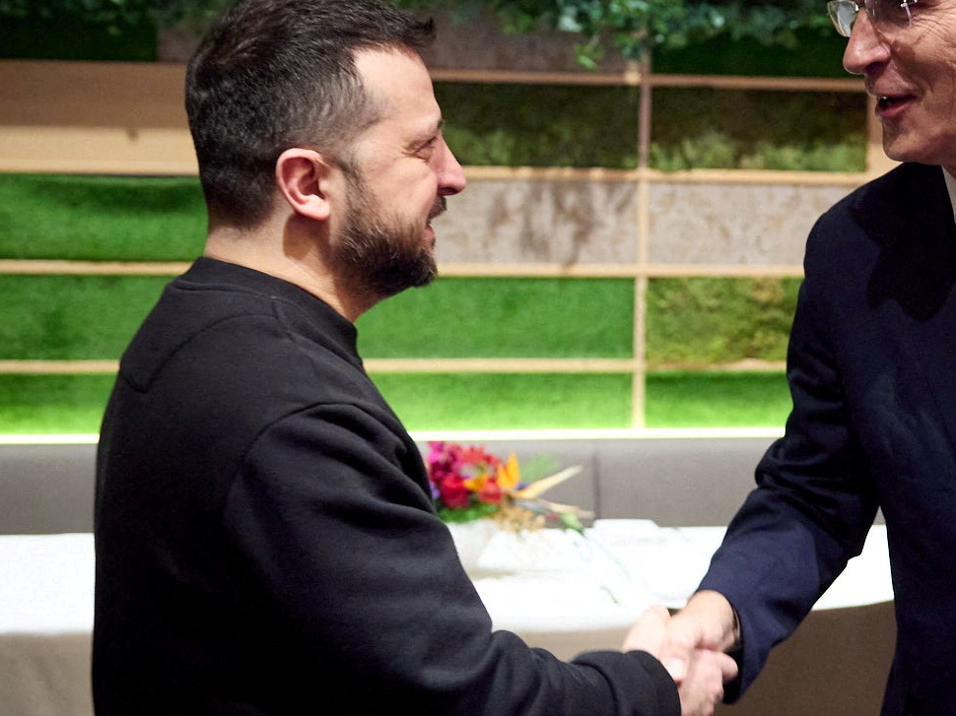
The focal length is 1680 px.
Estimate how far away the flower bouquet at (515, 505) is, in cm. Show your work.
Edge pixels: (438, 512), (586, 513)
Physical size ≈ 27.6 cm
Size in pixels = √((586 − 438)² + (513 − 512)²) = 148 px
Distance = focal length × physical size / size in pixels = 1680 × 27.6 / 148 = 313.3 cm
